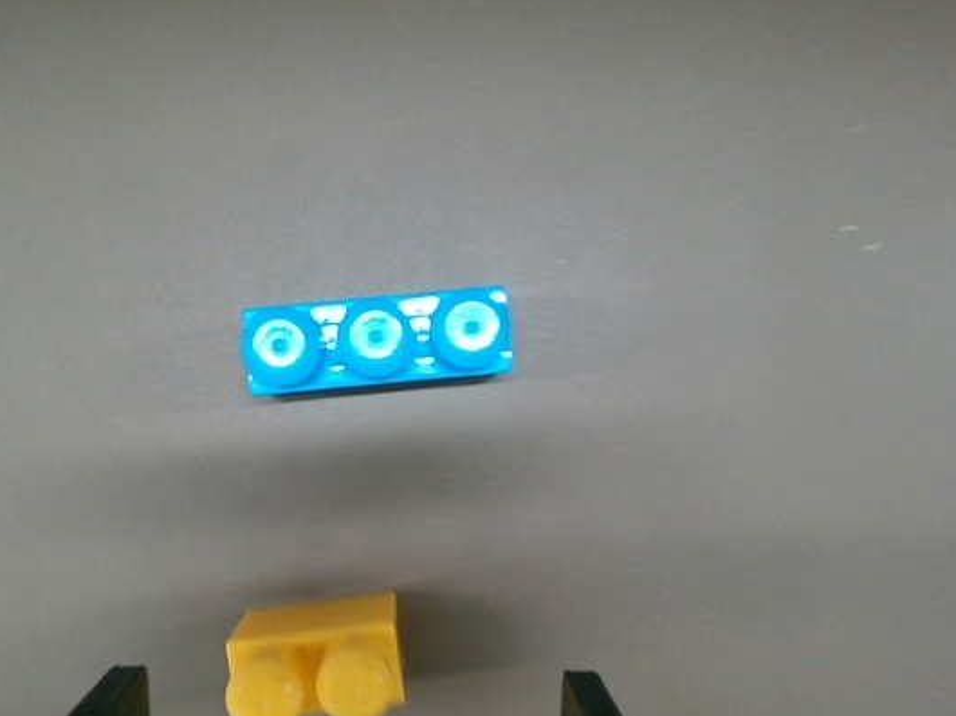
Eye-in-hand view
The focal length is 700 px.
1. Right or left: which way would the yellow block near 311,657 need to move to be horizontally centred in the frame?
right
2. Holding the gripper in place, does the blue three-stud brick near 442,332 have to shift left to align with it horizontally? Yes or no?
yes
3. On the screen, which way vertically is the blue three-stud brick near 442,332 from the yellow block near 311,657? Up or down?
up
